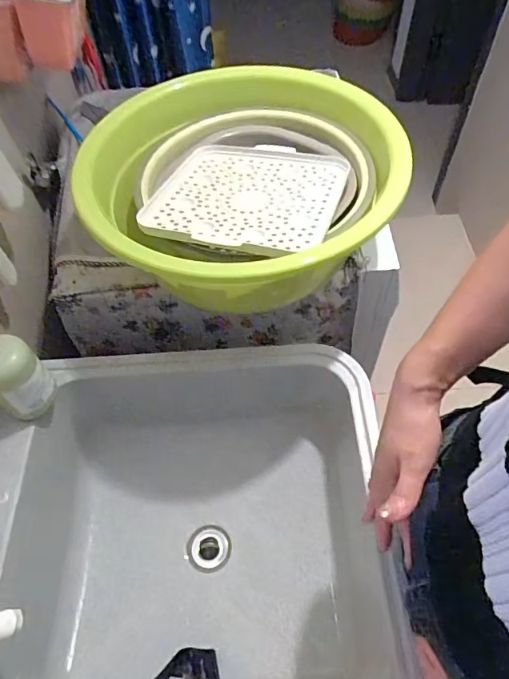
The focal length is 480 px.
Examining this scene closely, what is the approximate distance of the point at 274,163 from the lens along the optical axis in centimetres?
75.0

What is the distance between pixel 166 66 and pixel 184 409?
1.13 metres

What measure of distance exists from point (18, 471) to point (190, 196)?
0.46 meters

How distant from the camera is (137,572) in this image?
2.544 feet

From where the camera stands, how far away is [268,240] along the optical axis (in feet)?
1.98

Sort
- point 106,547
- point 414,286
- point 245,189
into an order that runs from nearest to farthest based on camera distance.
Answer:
point 245,189 < point 106,547 < point 414,286

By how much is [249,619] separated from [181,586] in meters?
0.12

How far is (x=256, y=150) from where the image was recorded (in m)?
0.77

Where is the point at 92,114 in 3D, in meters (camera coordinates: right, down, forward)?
(-0.341, -0.474, 1.011)

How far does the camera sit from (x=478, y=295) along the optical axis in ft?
1.32

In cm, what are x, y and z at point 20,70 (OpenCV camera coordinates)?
(-37.7, -43.4, 77.4)

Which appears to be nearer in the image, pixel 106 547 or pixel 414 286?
pixel 106 547

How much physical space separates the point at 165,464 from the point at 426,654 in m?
0.54

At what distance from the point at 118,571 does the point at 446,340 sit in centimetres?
64.4

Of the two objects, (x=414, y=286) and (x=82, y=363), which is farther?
(x=414, y=286)

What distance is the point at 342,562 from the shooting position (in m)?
0.75

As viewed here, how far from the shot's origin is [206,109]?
0.85 m

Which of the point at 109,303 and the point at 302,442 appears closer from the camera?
the point at 109,303

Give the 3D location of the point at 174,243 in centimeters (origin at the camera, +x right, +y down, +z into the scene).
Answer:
(-10.3, -12.4, 62.0)

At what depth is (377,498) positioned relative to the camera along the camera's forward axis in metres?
0.45

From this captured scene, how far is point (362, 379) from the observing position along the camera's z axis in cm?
73.0

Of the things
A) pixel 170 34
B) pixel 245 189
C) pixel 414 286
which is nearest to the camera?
pixel 245 189

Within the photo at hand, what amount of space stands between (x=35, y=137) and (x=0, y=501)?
2.129ft
